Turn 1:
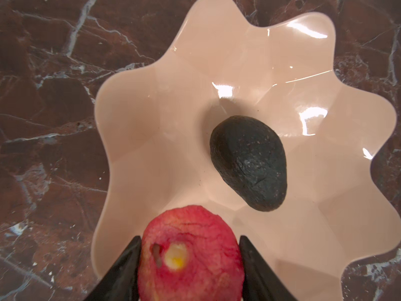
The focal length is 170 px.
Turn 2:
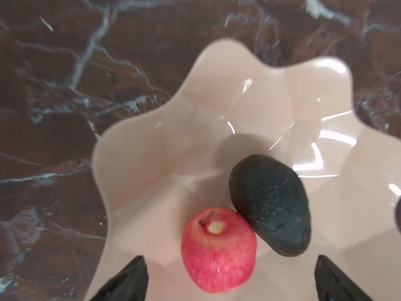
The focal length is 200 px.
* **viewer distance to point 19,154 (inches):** 7.4
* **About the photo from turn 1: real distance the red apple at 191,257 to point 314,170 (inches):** 6.7
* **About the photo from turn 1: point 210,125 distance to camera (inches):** 6.9
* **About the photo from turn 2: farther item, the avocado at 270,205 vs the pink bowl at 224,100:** pink bowl
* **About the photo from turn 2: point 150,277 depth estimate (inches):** 5.8
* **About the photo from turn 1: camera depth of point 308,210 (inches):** 7.2
